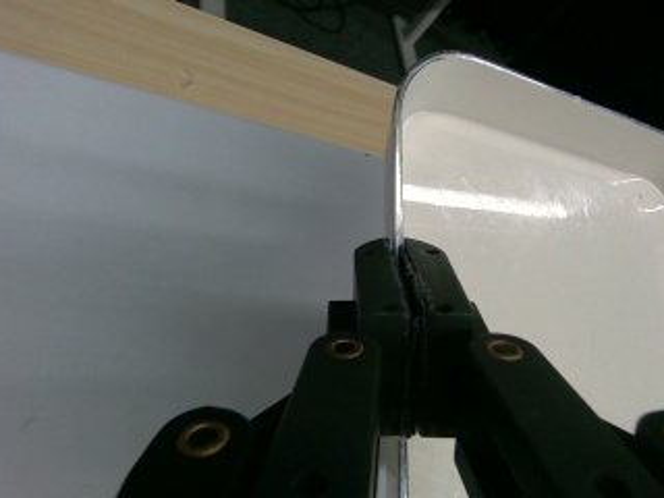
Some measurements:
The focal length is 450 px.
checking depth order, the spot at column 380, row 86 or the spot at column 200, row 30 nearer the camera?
the spot at column 200, row 30

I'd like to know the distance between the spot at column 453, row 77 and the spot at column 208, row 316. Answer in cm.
12.5 cm

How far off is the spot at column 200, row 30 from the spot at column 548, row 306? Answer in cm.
25.0 cm

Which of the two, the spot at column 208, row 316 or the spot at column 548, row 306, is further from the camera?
the spot at column 208, row 316

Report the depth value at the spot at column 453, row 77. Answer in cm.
14.2 cm

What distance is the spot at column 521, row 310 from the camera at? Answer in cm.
14.3 cm

